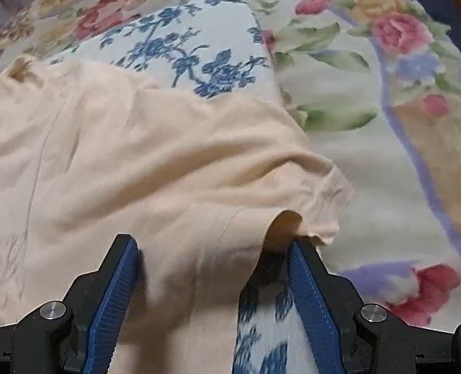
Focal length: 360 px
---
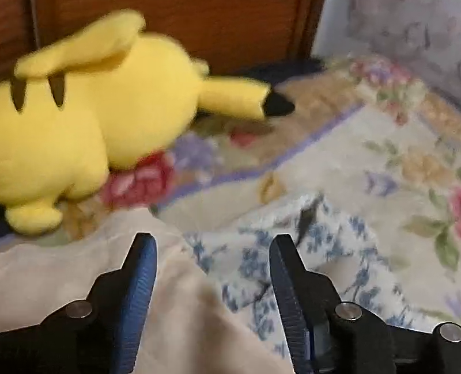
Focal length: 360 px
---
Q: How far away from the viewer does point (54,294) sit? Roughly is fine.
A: 140 millimeters.
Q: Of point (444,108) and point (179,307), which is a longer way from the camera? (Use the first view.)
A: Point (444,108).
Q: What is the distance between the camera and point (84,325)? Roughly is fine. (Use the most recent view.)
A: 74 millimeters.
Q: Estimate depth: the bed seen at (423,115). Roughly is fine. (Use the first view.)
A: 453 millimeters.
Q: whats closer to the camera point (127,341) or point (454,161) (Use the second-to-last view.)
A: Point (127,341).
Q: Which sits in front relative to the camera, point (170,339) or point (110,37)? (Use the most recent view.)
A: Point (170,339).
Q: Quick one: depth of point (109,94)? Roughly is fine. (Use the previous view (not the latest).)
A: 217 millimeters.
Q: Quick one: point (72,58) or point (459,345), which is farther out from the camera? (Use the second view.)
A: Point (72,58).
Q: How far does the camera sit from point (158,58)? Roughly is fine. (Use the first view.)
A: 229 millimeters.
